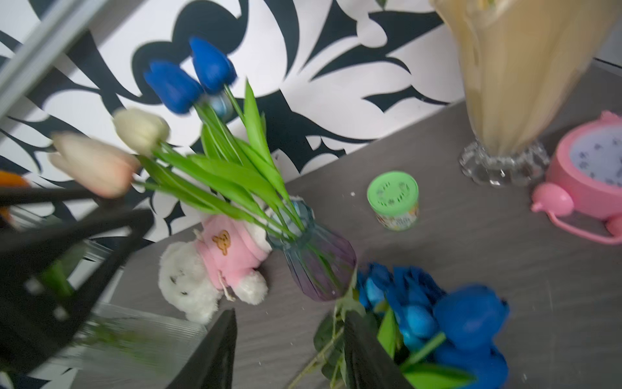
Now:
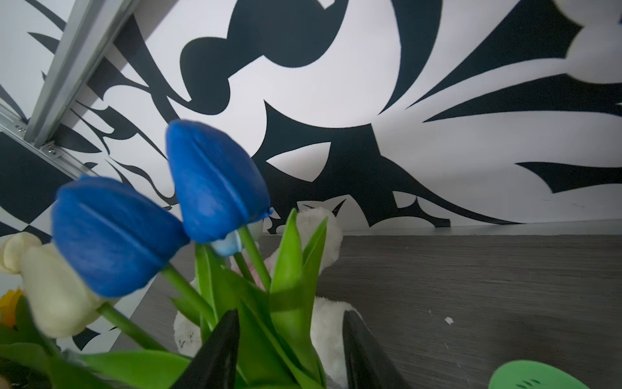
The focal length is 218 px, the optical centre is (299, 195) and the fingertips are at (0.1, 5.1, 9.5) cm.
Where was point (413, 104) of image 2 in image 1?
[300, 71]
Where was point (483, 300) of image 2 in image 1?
[366, 176]
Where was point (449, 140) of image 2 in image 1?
[326, 91]
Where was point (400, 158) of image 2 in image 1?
[304, 109]
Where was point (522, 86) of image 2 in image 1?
[347, 52]
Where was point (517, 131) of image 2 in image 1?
[355, 78]
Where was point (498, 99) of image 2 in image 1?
[340, 61]
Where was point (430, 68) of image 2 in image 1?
[302, 46]
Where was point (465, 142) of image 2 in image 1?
[334, 90]
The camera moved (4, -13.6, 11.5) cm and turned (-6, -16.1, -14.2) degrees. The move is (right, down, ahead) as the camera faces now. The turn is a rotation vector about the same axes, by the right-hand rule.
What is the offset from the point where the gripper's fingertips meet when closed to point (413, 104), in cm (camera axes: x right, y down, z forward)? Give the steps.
Match in image 1: (300, 71)
Lens distortion: small, but non-square pixels can throw off triangulation
Depth ≈ 22.7 cm
Right of the camera ≈ 11.9 cm
Down from the camera ≈ -8.9 cm
Offset = (right, down, depth) − fingertips = (11.9, -8.9, 22.7) − (0.1, 5.1, 9.5) = (11.8, -14.0, 13.2) cm
If I closed now, would that point be between the fingertips? no
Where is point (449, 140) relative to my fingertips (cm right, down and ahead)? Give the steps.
Match in image 1: (326, 91)
Lens distortion: small, but non-square pixels can throw off triangulation
Depth ≈ 24.1 cm
Right of the camera ≈ 16.7 cm
Down from the camera ≈ -5.7 cm
Offset = (right, down, depth) − fingertips = (16.7, -5.7, 24.1) − (0.1, 5.1, 9.5) = (16.6, -10.8, 14.6) cm
If I closed now, would that point be between the fingertips? no
